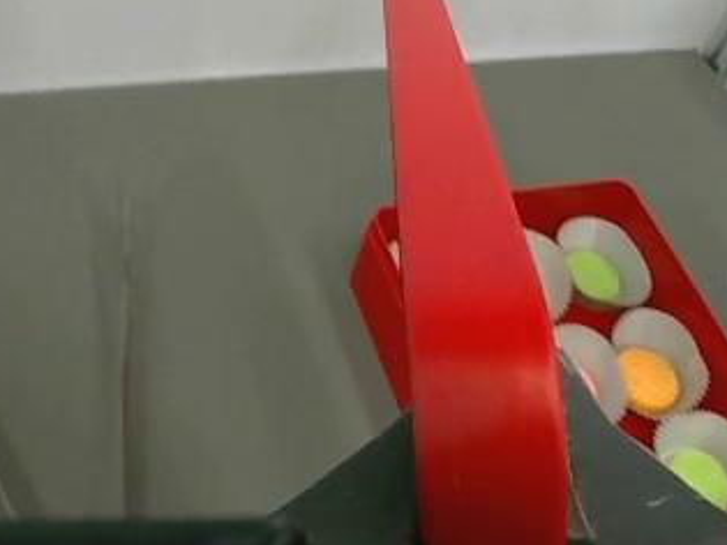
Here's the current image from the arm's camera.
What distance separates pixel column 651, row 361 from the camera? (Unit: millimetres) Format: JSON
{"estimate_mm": 589}
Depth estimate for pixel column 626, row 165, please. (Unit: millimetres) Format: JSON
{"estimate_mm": 728}
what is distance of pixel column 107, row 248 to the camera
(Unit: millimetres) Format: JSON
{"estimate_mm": 574}
